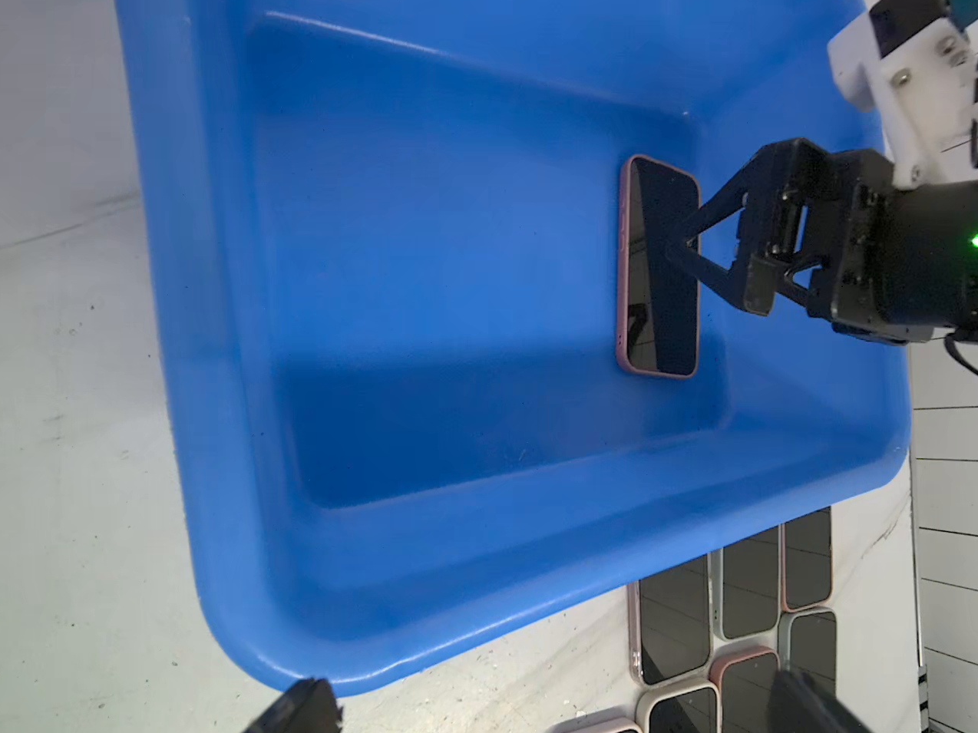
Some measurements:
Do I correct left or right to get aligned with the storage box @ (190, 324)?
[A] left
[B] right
A

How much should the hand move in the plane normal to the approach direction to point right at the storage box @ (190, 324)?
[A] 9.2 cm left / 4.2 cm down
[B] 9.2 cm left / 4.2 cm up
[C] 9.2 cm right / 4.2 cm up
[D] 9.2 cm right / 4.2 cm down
B

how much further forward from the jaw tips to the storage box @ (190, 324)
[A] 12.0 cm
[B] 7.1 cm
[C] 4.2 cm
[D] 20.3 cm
B

